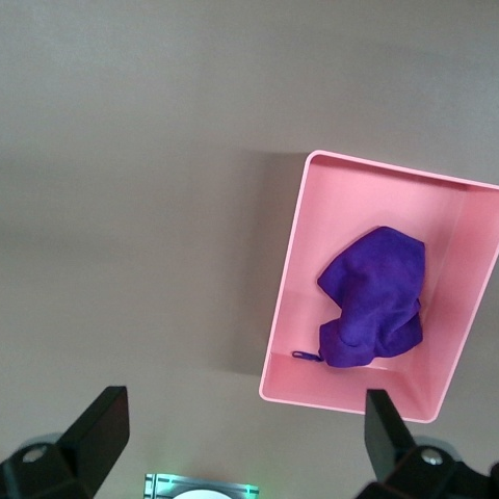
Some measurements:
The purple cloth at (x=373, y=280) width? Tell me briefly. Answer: Roughly 120 millimetres.
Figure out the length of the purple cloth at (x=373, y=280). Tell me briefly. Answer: Looks like 186 millimetres.
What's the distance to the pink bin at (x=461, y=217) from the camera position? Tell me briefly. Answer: Close to 543 millimetres.
